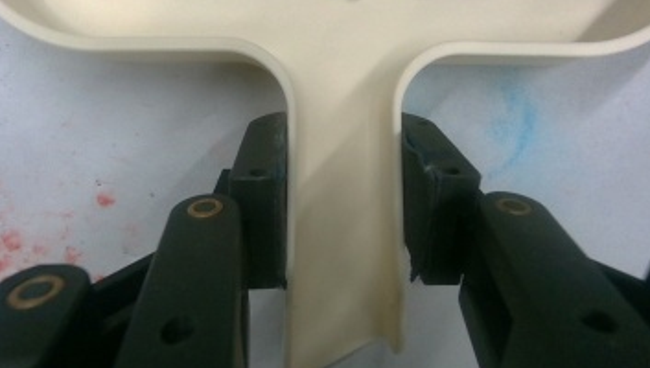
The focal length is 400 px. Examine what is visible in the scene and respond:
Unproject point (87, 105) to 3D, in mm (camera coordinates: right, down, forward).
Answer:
(-64, -21, 105)

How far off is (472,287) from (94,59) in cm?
10.6

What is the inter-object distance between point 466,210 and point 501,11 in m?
0.06

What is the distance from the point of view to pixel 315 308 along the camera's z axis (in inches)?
3.91

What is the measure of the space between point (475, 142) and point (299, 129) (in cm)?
4.9

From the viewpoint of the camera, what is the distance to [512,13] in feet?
0.34

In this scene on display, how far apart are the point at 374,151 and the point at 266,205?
4.0cm

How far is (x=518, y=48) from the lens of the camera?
0.281 feet

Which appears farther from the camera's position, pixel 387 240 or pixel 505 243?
pixel 387 240

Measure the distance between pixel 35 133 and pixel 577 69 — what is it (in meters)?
0.15

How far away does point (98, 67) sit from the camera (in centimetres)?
10.5

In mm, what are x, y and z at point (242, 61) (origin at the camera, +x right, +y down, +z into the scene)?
(-20, -30, 97)

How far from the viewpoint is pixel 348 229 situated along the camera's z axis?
0.10 meters

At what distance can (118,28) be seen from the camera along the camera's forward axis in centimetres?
9.9

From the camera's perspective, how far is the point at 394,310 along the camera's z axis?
3.80 inches

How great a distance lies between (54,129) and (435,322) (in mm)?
116

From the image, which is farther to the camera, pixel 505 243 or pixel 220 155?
pixel 220 155

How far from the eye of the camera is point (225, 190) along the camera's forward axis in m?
0.08

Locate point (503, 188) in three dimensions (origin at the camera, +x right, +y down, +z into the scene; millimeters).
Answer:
(49, 1, 111)

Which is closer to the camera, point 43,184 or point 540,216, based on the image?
point 540,216

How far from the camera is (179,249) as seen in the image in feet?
0.20
